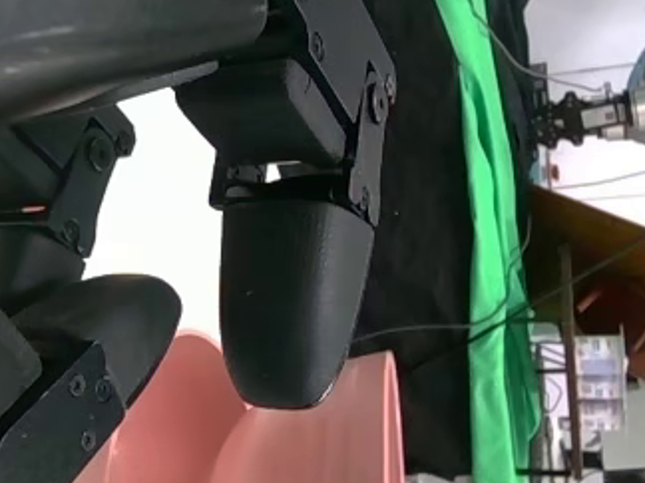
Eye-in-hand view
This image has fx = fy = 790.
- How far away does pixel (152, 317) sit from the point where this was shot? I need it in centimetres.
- 11.8 centimetres
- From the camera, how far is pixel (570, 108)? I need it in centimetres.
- 145.7 centimetres
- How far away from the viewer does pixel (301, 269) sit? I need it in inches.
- 4.9 inches
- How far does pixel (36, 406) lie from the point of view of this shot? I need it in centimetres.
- 9.2 centimetres
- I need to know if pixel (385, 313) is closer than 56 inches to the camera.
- yes
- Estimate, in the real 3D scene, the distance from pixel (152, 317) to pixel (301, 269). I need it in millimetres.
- 24 millimetres
